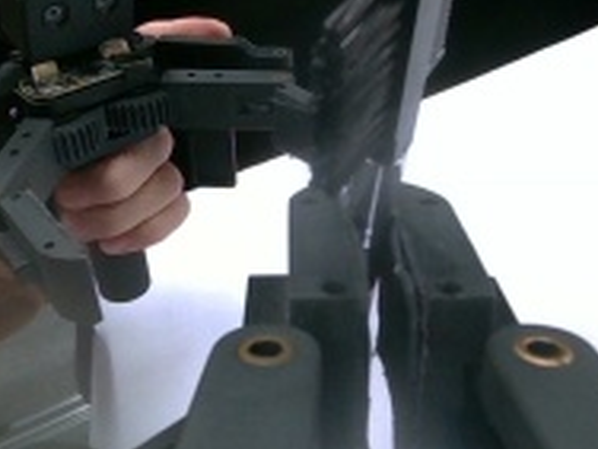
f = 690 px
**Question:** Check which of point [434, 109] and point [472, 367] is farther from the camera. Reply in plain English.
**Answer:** Point [434, 109] is farther.

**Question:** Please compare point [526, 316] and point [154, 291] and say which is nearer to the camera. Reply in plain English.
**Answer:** Pretty sure it's point [526, 316].

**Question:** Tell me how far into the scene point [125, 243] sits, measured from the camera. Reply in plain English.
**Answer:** Approximately 11.4 inches.

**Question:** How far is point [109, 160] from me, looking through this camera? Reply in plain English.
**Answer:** 10.3 inches from the camera.

